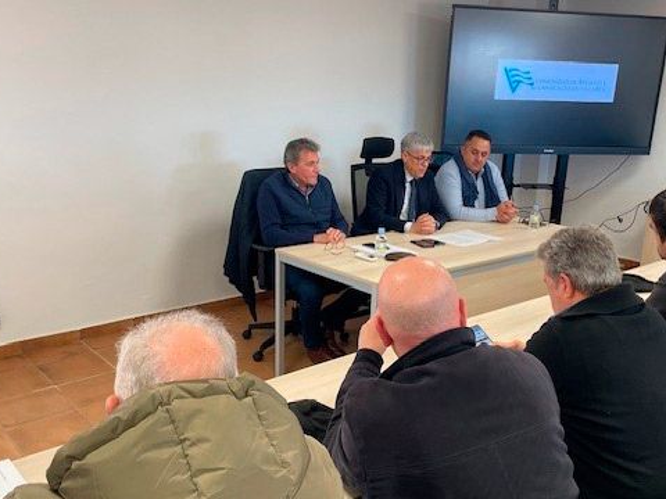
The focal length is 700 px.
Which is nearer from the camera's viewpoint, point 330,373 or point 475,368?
point 475,368

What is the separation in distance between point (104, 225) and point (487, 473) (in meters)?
3.28

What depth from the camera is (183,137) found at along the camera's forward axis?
13.8ft

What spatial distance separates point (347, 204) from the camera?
5.11 m

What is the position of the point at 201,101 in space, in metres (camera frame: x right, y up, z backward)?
(-0.79, 0.89, -4.23)

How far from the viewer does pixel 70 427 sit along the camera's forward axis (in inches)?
122

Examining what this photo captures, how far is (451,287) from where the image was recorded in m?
1.47

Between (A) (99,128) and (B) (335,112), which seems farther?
(B) (335,112)

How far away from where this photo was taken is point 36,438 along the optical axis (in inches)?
119

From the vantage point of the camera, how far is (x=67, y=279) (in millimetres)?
3965

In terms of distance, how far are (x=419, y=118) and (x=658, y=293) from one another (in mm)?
3657

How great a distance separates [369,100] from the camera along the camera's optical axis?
5.04 meters

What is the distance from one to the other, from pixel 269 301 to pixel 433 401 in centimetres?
361

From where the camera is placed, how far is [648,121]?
5368 millimetres

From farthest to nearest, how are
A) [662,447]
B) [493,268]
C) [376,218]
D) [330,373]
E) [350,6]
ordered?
[350,6], [376,218], [493,268], [330,373], [662,447]

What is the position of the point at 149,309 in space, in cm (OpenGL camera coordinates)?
(-114, -37, -436)

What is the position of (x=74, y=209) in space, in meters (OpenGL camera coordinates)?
(-1.43, 0.22, -3.90)

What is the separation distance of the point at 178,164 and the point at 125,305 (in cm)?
91

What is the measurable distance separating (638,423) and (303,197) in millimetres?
2571

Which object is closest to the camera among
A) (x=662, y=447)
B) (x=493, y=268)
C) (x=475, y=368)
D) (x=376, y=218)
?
(x=475, y=368)

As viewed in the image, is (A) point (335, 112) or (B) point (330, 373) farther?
(A) point (335, 112)

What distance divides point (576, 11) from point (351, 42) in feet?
6.45

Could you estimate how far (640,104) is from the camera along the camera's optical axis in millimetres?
5320
